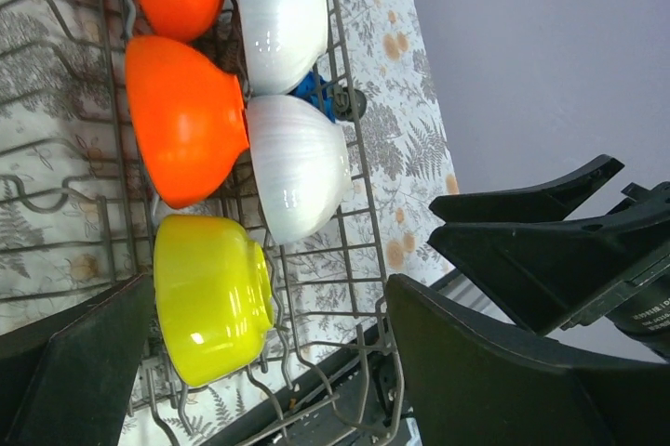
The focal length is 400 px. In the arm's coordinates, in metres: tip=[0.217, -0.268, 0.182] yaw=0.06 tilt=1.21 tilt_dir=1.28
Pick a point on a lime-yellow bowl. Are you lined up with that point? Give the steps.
Lime-yellow bowl: at (213, 293)
Spot straight below the gripper: (166, 285)
Offset right in the picture ≈ 0.023 m
Offset up in the picture ≈ -0.003 m
Picture right, in the arm's axes = (cos(yaw), sin(yaw)) = (cos(0.06), sin(0.06)) = (0.998, 0.060)
Picture up, in the arm's axes = (-sin(yaw), cos(yaw)) = (-0.060, 0.998)
Move = offset right * picture right + offset up * picture up = 0.023 * (0.998, 0.060) + (-0.003) * (-0.060, 0.998) = (0.023, -0.002) m
New position = tip + move = (0.217, -0.268) + (0.023, -0.002) = (0.240, -0.270) m
Length of the move = sqrt(0.023^2 + (-0.002)^2) = 0.023 m
Lined up (within 0.02 m)? 0.023 >= 0.02, so no
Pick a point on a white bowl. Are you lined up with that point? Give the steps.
White bowl: at (299, 143)
Spot straight below the gripper: (166, 285)
Offset right in the picture ≈ 0.082 m
Offset up in the picture ≈ 0.098 m
Picture right, in the arm's axes = (cos(yaw), sin(yaw)) = (cos(0.06), sin(0.06)) = (0.998, 0.060)
Picture up, in the arm's axes = (-sin(yaw), cos(yaw)) = (-0.060, 0.998)
Move = offset right * picture right + offset up * picture up = 0.082 * (0.998, 0.060) + 0.098 * (-0.060, 0.998) = (0.076, 0.103) m
New position = tip + move = (0.217, -0.268) + (0.076, 0.103) = (0.293, -0.165) m
Length of the move = sqrt(0.076^2 + 0.103^2) = 0.128 m
Lined up (within 0.02 m)? 0.128 >= 0.02, so no
